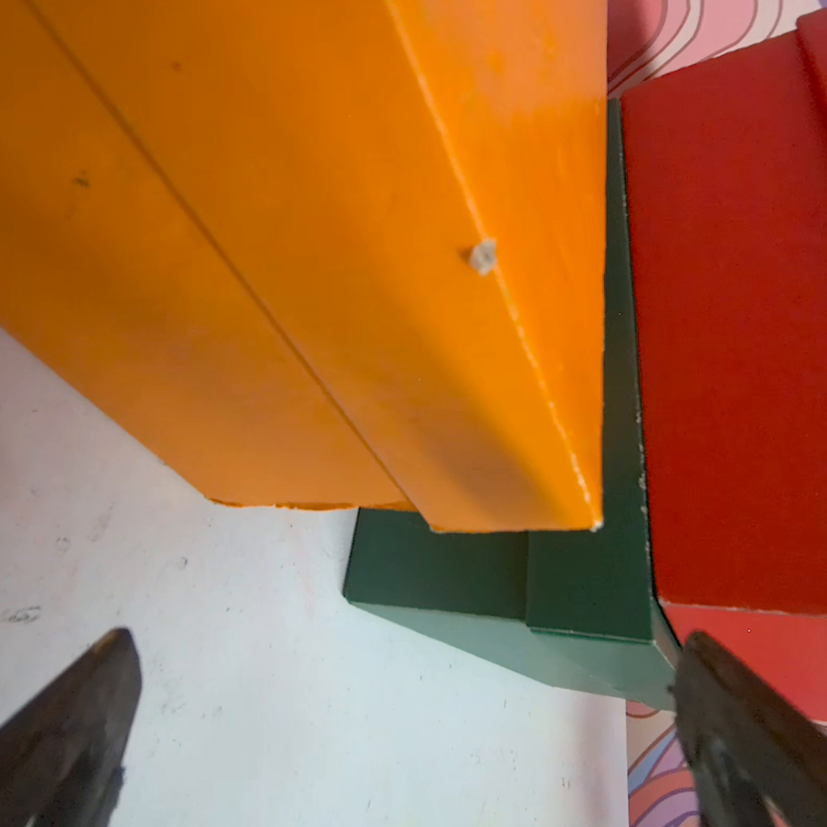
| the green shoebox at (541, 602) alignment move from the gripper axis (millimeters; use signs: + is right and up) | (49, -62) |
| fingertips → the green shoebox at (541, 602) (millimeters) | 101 |
